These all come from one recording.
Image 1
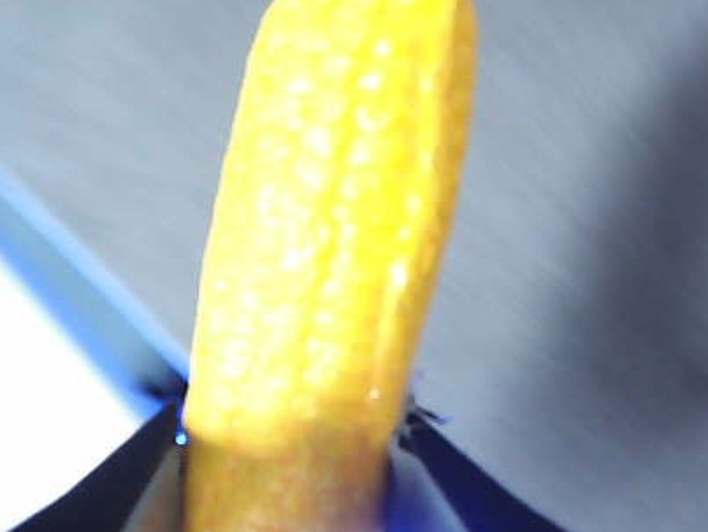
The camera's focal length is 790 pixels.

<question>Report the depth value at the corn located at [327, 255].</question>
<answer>It's about 114 millimeters away.</answer>
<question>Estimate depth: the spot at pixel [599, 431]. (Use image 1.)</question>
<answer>The camera is 249 millimeters from the spot at pixel [599, 431].</answer>
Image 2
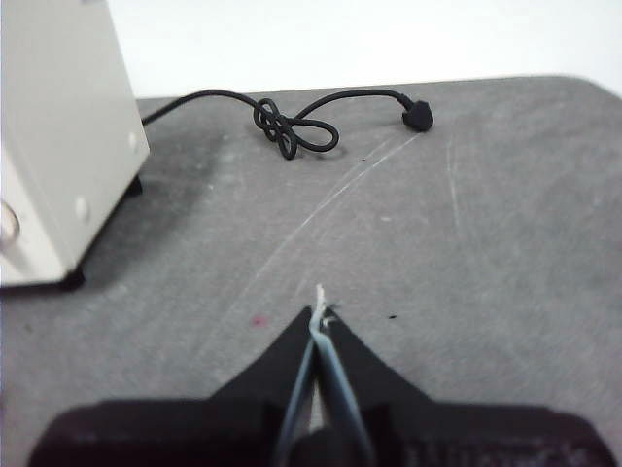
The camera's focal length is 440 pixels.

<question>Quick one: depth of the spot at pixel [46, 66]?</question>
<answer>Maybe 279 millimeters.</answer>
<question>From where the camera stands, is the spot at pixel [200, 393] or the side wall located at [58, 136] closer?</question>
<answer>That would be the spot at pixel [200, 393].</answer>
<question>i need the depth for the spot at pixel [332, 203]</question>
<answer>Approximately 404 millimeters.</answer>
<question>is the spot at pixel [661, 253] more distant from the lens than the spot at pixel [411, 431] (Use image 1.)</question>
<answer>Yes</answer>
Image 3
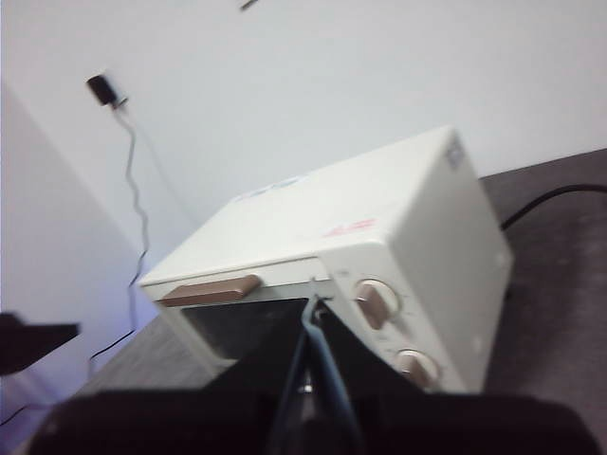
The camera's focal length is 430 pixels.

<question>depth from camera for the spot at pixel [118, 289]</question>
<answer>About 1149 millimeters from the camera.</answer>
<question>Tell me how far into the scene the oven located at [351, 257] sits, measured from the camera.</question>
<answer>Its depth is about 321 millimeters.</answer>
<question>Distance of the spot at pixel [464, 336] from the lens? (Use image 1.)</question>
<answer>The spot at pixel [464, 336] sits about 259 millimeters away.</answer>
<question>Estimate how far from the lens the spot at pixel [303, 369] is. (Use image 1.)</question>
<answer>117 millimeters from the camera.</answer>
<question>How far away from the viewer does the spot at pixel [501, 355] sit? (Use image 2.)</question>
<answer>It's roughly 252 millimeters from the lens.</answer>
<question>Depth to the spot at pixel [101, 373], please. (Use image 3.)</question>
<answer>About 894 millimeters.</answer>
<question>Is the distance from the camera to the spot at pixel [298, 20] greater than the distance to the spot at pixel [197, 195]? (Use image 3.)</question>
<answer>No</answer>
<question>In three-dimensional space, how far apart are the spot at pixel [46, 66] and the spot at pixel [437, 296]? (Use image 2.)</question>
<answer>Estimated: 293 millimeters.</answer>
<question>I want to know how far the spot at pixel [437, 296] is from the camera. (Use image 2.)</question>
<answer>About 294 millimeters from the camera.</answer>
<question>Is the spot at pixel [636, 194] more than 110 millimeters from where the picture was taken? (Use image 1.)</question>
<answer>Yes</answer>
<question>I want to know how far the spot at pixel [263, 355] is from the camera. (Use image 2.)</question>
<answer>Maybe 95 millimeters.</answer>
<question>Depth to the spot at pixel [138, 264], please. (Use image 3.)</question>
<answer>Looks like 1197 millimeters.</answer>
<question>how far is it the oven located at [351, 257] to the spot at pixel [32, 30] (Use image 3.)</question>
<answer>Looks like 1032 millimeters.</answer>
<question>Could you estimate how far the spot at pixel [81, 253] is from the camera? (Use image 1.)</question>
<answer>Somewhere near 292 millimeters.</answer>
